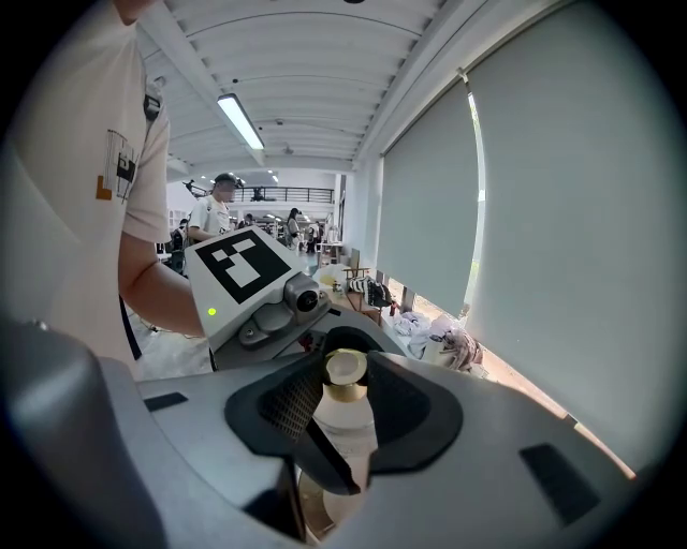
1. For this image, determine the depth of the surface at (295, 151).
Options: 1.5 meters | 2.7 meters | 0.8 meters
2.7 meters
2. Looking at this photo, what's the depth of the surface at (287, 143)?
Options: 3.7 meters | 1.5 meters | 2.4 meters
2.4 meters
3. Which is farther from the spot the photo was taken from, the surface at (356, 179) or the surface at (388, 271)?
Options: the surface at (356, 179) | the surface at (388, 271)
the surface at (356, 179)
4. distance camera the surface at (311, 199)
Options: 11.9 meters | 6.5 meters
6.5 meters
5. Say whether the surface at (482, 172) sits closer to the lens than the surface at (413, 258) does.
Options: No | Yes
Yes
6. If you stretched a string from the surface at (287, 143) straight to the surface at (413, 258), how long would it be?
Options: 2.9 meters | 5.7 meters
2.9 meters
7. If you stretched a string from the surface at (356, 179) straight to the surface at (295, 151), how long would it be?
Options: 2.8 meters | 5.8 meters | 0.7 meters | 1.4 meters
1.4 meters
